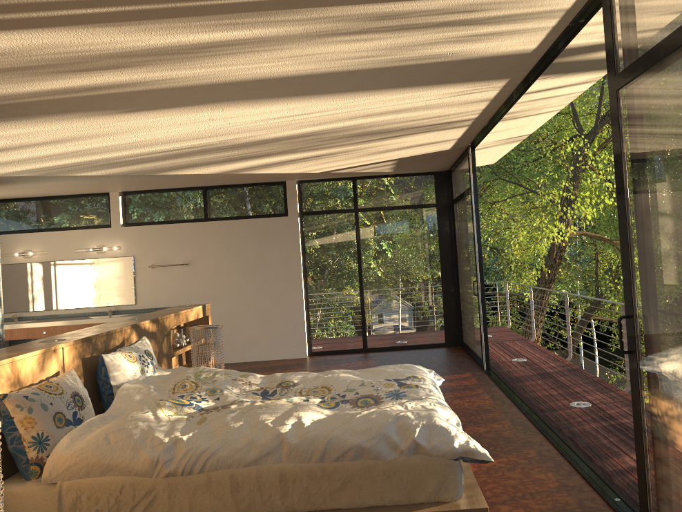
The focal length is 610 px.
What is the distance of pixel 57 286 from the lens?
28.7ft

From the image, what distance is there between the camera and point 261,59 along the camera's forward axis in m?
2.74

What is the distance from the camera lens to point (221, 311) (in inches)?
340

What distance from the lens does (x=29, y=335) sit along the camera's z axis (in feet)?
27.0

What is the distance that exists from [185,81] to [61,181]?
2.53 m

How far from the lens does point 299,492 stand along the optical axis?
8.63ft

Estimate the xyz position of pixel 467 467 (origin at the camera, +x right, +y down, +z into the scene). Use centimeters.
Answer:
(62, 104, 298)

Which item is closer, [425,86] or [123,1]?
[123,1]

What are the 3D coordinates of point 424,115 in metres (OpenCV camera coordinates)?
(0.63, -1.07, 4.58)

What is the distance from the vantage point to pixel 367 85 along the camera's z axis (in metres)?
3.48

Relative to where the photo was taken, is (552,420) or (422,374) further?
(552,420)

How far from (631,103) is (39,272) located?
8.35 meters

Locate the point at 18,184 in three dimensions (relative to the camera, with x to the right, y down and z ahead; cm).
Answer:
(-254, -56, 502)

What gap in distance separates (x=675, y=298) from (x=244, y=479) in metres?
1.88

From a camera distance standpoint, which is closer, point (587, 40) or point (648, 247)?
point (648, 247)

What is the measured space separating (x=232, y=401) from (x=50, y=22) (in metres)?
2.04

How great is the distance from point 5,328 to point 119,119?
6.20 m

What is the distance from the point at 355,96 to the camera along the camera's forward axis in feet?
12.0

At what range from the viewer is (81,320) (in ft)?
26.9

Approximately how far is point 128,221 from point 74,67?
668 centimetres

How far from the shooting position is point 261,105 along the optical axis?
3449mm

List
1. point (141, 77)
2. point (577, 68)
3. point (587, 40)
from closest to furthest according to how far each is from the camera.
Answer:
1. point (141, 77)
2. point (587, 40)
3. point (577, 68)

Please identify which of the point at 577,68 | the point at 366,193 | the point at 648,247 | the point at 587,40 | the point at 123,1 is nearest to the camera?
the point at 123,1
